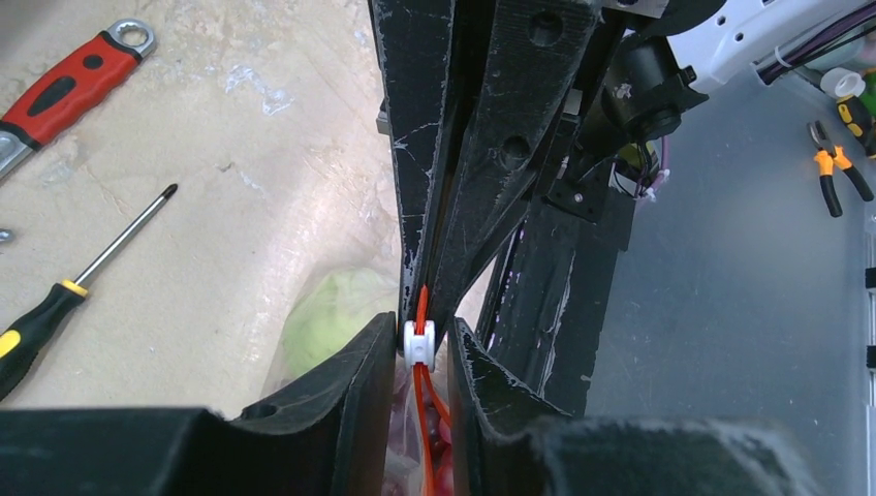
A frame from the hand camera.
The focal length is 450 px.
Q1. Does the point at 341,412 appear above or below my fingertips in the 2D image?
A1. below

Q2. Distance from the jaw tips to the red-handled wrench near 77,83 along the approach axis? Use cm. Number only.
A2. 24.0

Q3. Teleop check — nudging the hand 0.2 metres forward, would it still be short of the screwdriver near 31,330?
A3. no

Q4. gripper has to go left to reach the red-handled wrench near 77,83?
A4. yes

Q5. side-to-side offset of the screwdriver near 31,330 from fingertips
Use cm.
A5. left 26.2

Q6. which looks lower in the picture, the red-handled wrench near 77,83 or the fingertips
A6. the fingertips

